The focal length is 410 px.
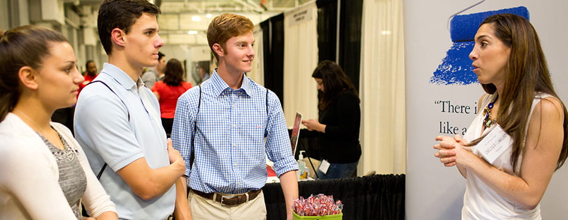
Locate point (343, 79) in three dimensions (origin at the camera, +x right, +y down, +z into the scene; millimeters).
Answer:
(511, -259, 3496)

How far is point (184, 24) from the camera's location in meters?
14.0

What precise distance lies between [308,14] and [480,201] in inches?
196

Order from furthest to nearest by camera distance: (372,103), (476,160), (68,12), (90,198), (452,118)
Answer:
(68,12), (372,103), (452,118), (476,160), (90,198)

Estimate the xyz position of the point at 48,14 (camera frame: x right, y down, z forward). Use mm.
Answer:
(-4941, -1999, 8594)

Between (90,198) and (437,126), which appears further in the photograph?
(437,126)

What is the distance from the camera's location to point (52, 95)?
1.05 meters

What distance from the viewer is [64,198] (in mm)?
985

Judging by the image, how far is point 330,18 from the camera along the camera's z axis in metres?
5.21

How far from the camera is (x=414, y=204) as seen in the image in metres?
2.38

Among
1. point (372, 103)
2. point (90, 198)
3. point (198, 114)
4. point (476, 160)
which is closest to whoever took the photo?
point (90, 198)

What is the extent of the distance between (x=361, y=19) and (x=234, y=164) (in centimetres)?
321

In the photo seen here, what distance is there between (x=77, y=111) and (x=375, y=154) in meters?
3.46

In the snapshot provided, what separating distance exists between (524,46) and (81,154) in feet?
4.84

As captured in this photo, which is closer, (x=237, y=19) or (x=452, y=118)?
(x=237, y=19)

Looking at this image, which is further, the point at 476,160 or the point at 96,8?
the point at 96,8

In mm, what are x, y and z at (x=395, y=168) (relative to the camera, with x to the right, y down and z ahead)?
(1071, 563, 3949)

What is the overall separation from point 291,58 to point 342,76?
12.2 ft

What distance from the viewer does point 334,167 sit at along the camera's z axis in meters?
3.48

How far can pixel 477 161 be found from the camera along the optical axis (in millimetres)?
1459

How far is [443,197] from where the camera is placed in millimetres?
2199

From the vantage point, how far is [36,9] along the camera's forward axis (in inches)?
334

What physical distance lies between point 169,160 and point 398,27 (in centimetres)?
311
